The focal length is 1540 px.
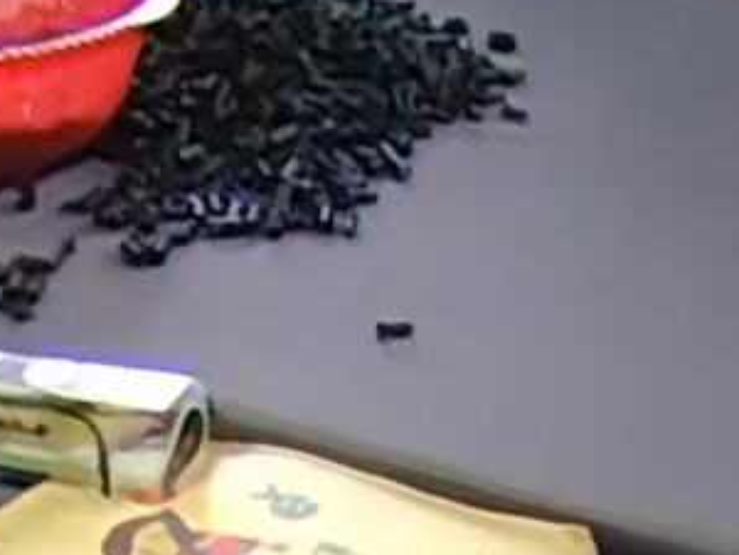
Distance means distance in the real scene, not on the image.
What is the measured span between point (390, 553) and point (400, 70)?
437 mm

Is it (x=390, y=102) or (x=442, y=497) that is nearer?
(x=442, y=497)

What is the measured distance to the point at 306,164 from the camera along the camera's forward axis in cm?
82.5

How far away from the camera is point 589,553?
54.6 centimetres

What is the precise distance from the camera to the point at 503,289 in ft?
3.28

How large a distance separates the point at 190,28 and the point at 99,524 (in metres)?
0.41

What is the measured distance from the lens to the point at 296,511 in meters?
0.56

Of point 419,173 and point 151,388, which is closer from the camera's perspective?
point 151,388

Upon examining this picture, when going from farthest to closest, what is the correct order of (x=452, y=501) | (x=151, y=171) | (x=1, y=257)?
1. (x=151, y=171)
2. (x=1, y=257)
3. (x=452, y=501)

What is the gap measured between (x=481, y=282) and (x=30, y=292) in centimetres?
34.7

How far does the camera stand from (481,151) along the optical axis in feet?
3.05

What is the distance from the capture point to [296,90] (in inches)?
34.99

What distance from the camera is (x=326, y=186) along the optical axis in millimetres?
816

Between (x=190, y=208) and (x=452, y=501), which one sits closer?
(x=452, y=501)

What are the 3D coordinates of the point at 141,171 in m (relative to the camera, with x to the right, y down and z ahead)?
(-0.124, -0.057, 0.832)

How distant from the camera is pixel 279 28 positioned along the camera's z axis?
90.1 centimetres

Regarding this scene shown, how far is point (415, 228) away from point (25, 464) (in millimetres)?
324

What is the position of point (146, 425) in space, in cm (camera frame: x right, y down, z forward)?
(-8.9, 5.9, 60.9)

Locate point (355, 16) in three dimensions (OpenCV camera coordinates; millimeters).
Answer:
(-9, -163, 966)

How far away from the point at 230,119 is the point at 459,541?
1.240 ft

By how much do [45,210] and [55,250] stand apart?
0.05 m

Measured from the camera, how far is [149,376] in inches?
23.71

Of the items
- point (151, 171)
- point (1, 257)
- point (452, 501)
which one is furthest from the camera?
point (151, 171)
